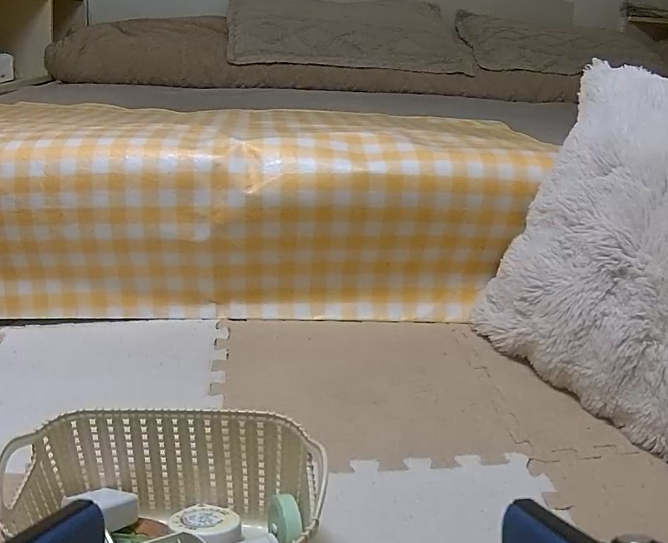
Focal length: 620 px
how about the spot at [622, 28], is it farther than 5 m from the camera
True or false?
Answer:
false
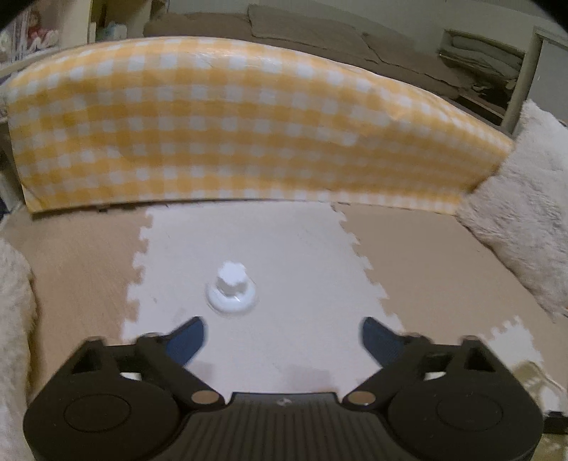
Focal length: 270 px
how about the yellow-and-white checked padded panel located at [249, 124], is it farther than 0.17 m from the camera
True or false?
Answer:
true
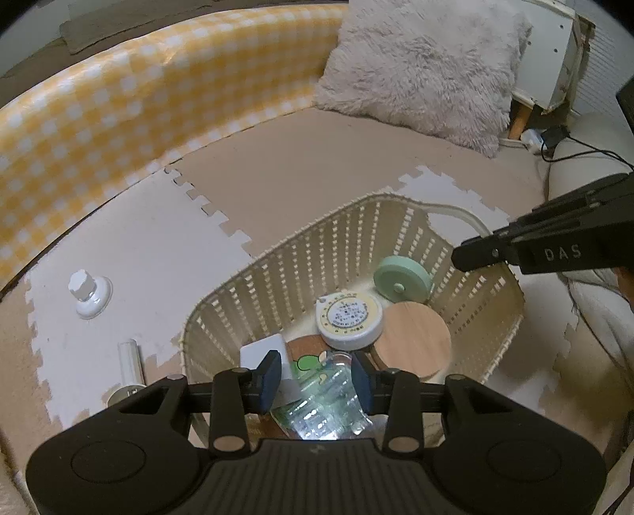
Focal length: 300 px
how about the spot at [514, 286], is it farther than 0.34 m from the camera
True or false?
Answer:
false
